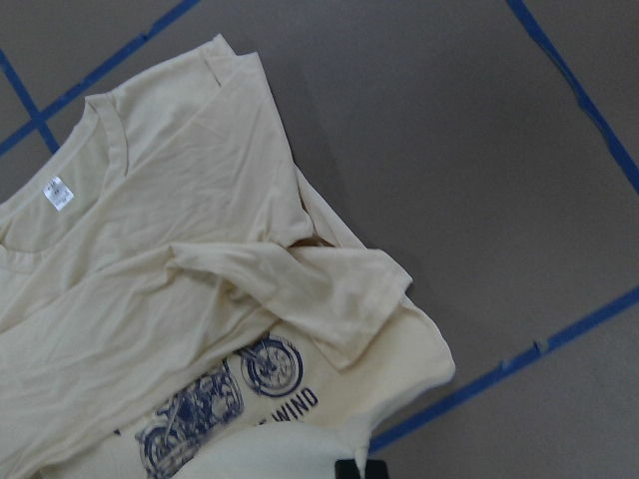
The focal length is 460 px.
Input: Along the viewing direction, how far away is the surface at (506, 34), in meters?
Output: 0.360 m
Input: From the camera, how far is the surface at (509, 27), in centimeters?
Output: 36.0 cm
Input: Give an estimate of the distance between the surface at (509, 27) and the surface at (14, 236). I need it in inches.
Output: 18.3 in
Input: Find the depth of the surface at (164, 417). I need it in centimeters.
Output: 40.1 cm
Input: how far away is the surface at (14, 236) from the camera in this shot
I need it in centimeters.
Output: 42.5 cm
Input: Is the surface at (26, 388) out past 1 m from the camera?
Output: No
